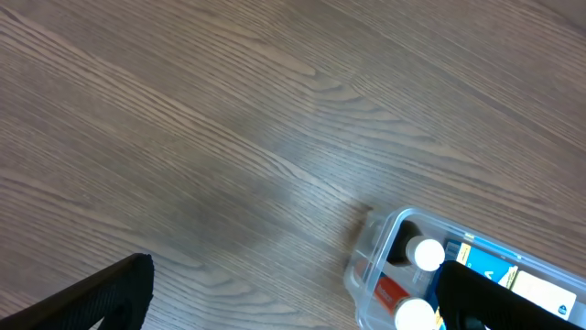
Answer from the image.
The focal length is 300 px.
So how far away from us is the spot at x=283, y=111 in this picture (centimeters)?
About 38.3 centimeters.
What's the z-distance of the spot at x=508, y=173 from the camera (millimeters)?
Close to 416 millimeters.
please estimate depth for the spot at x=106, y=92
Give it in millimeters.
Its depth is about 360 millimeters.
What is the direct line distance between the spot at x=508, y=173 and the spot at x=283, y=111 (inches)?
About 12.9 inches apart.
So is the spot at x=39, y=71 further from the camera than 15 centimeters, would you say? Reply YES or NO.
YES
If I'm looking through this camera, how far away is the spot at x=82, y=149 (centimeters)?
Around 35.4 centimeters.
